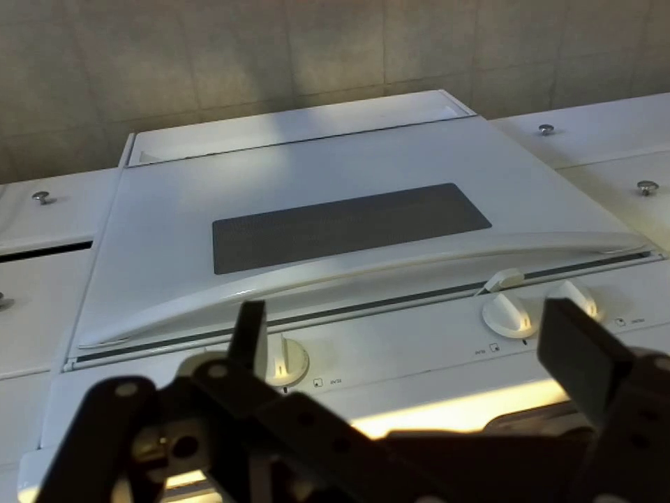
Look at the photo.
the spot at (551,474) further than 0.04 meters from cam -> yep
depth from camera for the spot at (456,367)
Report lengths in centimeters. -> 51.5 centimeters
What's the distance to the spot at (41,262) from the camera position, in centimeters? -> 81.1 centimeters
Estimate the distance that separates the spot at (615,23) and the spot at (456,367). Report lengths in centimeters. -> 117.7 centimeters
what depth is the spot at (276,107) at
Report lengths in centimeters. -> 123.8 centimeters
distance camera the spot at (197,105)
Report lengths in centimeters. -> 120.0 centimeters
